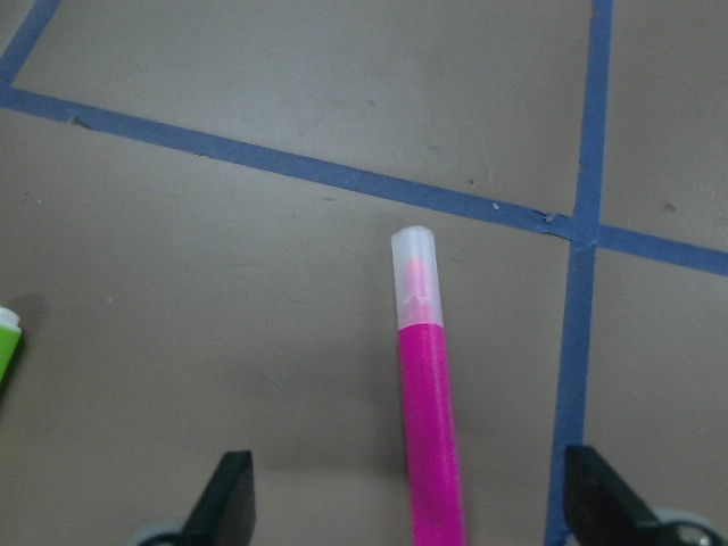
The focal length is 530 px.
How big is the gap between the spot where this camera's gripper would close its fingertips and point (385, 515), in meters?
0.019

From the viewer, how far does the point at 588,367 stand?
0.184 meters

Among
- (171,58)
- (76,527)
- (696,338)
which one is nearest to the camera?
(76,527)

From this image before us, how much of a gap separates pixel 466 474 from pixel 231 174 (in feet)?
0.451

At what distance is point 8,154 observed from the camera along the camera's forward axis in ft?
0.663

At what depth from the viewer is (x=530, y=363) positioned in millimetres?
184

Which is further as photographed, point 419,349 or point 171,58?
point 171,58

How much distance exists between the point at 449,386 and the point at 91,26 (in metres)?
0.210

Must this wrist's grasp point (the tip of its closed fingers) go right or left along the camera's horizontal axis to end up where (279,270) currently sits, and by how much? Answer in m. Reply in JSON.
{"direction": "left", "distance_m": 0.043}

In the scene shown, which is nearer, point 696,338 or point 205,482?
point 205,482

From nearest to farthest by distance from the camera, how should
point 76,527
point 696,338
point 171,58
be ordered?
point 76,527, point 696,338, point 171,58

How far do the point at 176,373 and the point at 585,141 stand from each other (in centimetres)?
18.2

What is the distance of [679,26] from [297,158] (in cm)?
19.0

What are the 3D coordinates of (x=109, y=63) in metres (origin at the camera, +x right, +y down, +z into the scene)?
(-0.107, -0.087, 0.220)

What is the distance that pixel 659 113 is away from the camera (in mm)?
226

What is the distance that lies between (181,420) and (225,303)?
41mm

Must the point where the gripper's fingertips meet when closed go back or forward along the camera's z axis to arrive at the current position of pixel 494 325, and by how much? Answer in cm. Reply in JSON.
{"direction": "forward", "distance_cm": 2.8}

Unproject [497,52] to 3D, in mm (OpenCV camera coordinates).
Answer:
(58, -97, 233)

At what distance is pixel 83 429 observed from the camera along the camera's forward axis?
169 mm

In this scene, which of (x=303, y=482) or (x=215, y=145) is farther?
(x=215, y=145)

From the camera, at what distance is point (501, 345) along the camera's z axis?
18.6 cm

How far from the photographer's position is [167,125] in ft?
0.689

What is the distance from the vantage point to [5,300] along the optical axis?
0.182m

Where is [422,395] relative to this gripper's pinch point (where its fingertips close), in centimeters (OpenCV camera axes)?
(0.6, -1.9, 0.9)

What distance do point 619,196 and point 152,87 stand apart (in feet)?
0.634

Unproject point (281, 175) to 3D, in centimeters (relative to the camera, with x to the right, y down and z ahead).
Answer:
(-3.3, -3.8, 20.5)

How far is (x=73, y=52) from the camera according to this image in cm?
22.0
